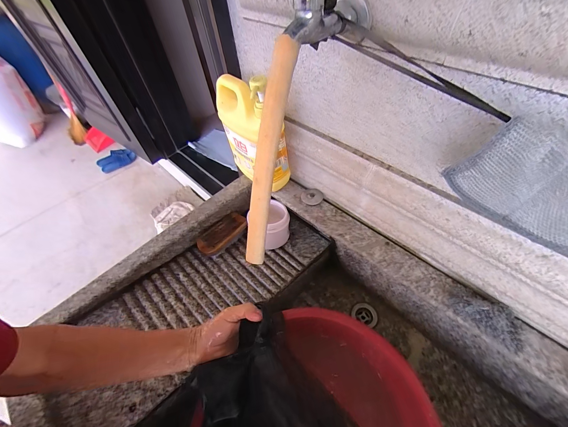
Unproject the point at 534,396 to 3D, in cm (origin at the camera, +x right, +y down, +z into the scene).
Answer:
(43.9, 32.0, 44.4)

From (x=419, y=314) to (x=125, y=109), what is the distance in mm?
1423

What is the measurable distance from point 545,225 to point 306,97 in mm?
354

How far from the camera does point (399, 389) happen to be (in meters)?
0.422

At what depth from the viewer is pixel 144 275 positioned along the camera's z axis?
0.528 metres

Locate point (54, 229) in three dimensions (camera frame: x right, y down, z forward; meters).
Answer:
(-1.413, 0.096, 1.558)

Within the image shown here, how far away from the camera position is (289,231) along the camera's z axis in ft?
2.029

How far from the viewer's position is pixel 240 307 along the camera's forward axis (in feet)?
1.164

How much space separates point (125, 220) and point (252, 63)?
4.840ft

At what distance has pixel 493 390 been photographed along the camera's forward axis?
0.499m

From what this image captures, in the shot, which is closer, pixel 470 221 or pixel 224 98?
pixel 470 221

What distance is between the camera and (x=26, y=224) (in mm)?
1599

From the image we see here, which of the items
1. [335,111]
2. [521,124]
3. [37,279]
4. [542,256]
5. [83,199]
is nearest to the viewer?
[521,124]

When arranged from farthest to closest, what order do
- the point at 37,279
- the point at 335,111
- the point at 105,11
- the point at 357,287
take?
the point at 37,279 > the point at 105,11 > the point at 357,287 > the point at 335,111

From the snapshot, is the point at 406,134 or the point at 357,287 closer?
the point at 406,134

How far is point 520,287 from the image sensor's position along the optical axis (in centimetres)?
35.6

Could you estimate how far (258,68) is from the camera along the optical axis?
1.565 ft

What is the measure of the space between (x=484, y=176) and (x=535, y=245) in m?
0.155

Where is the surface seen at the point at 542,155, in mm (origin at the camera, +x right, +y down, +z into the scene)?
(205, -46, 200)

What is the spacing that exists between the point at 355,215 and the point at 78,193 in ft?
6.274

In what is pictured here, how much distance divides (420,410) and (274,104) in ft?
1.621

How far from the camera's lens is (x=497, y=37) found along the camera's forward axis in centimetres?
20.9

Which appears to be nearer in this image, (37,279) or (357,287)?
(357,287)
